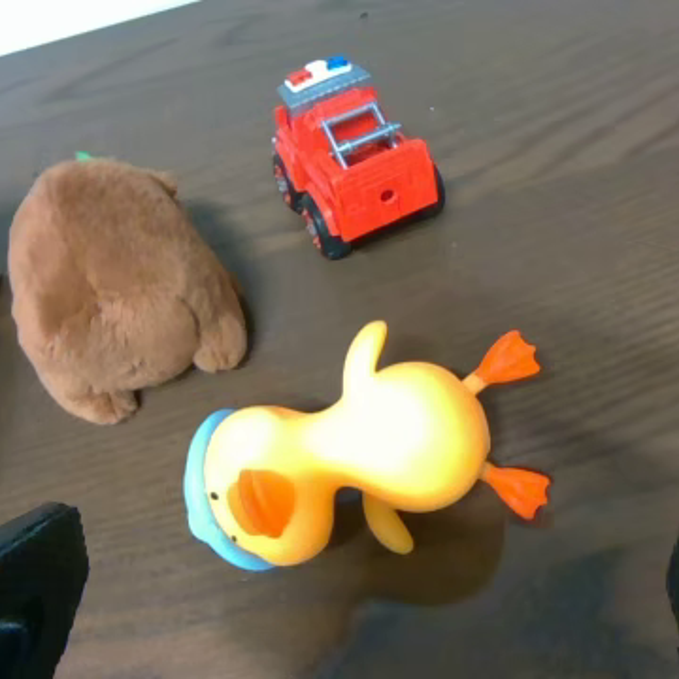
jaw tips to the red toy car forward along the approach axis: 19.3 centimetres
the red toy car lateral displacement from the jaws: left: 0.5 centimetres
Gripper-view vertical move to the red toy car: up
